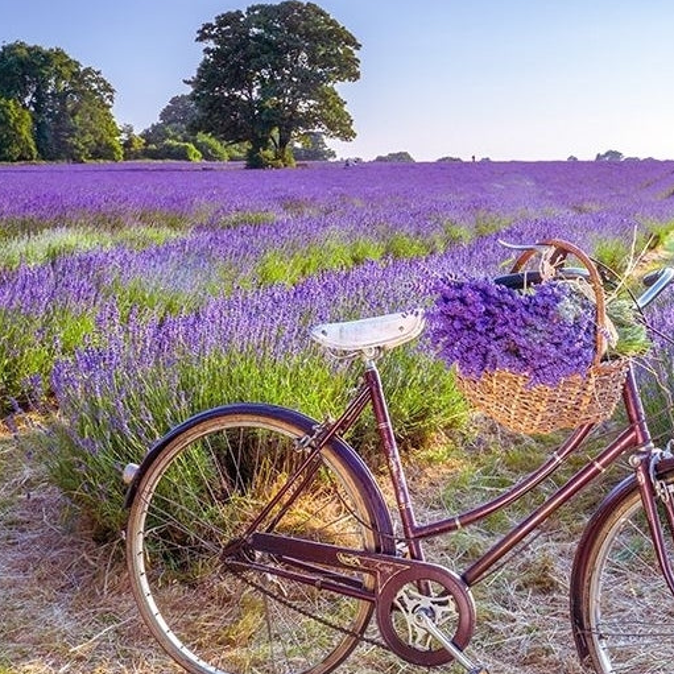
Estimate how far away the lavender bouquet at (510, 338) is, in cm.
142.5
